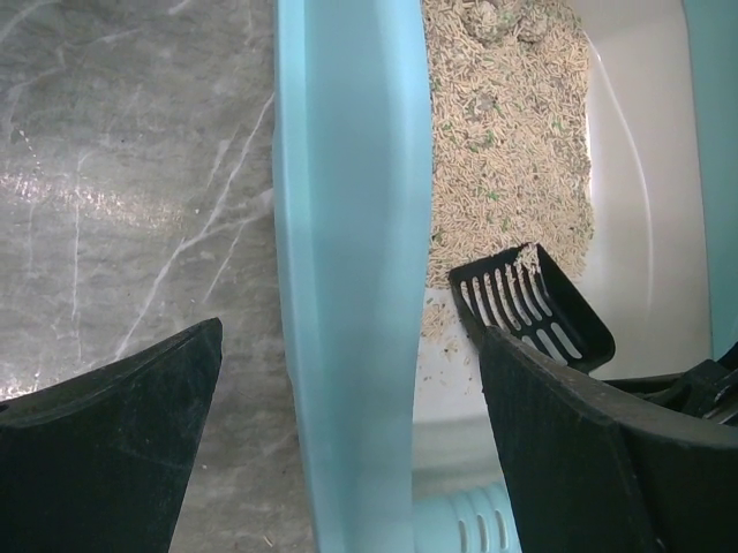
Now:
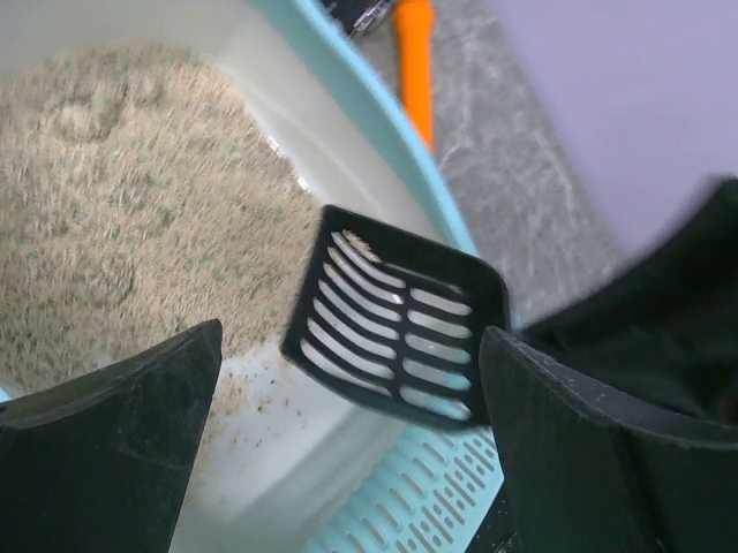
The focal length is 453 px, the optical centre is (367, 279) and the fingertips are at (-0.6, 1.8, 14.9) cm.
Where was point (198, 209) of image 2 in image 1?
[510, 152]
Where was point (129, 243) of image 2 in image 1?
[451, 141]
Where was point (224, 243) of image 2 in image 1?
[511, 194]
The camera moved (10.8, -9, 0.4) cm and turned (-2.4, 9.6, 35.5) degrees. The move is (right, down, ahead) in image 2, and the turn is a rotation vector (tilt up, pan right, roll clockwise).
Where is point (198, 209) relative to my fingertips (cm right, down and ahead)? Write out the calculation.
Same point in image 1: (510, 152)
Lens distortion: small
Without the rotation = (510, 152) rotated by (2.4, -9.6, -35.5) degrees = (332, 99)
Parallax in x = 332 - 198 = 134 px
Pixels from centre = 332 - 367 = -35 px
Depth = (focal length * move right - pixels from centre * move ahead) / parallax = (453 * 10.8 - (-35) * 0.4) / 134 = (4892.4 - (-14)) / 134 = 4906.4 / 134 = 36.6 cm
Right of the camera = (x - centre x) * depth / focal length = (198 - 367) * 36.6 / 453 = -13.7 cm
Down from the camera = (y - centre y) * depth / focal length = (209 - 279) * 36.6 / 453 = -5.7 cm
From the fingertips = (right, down, depth) - fingertips = (-13.7, -5.7, 36.6) - (-0.6, 1.8, 14.9) = (-13.1, -7.5, 21.7) cm
Between the fingers? no
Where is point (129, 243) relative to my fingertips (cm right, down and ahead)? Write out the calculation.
Same point in image 1: (451, 141)
Lens distortion: small
Without the rotation = (451, 141) rotated by (2.4, -9.6, -35.5) degrees = (277, 121)
Parallax in x = 277 - 129 = 148 px
Pixels from centre = 277 - 367 = -90 px
Depth = (focal length * move right - pixels from centre * move ahead) / parallax = (453 * 10.8 - (-90) * 0.4) / 148 = (4892.4 - (-36)) / 148 = 4928.4 / 148 = 33.3 cm
Right of the camera = (x - centre x) * depth / focal length = (129 - 367) * 33.3 / 453 = -17.5 cm
Down from the camera = (y - centre y) * depth / focal length = (243 - 279) * 33.3 / 453 = -2.6 cm
From the fingertips = (right, down, depth) - fingertips = (-17.5, -2.6, 33.3) - (-0.6, 1.8, 14.9) = (-16.9, -4.4, 18.4) cm
Between the fingers? no
